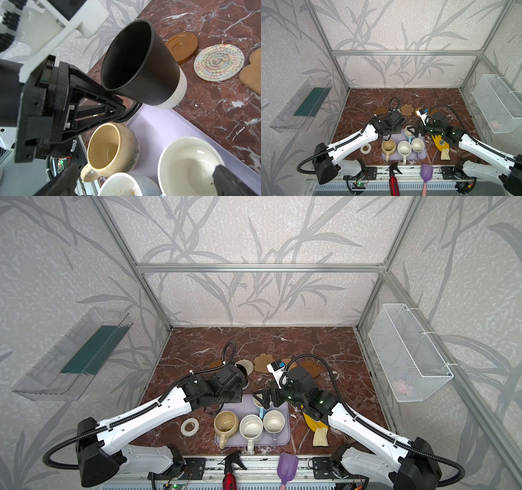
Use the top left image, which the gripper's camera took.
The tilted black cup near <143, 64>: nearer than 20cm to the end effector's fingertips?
yes
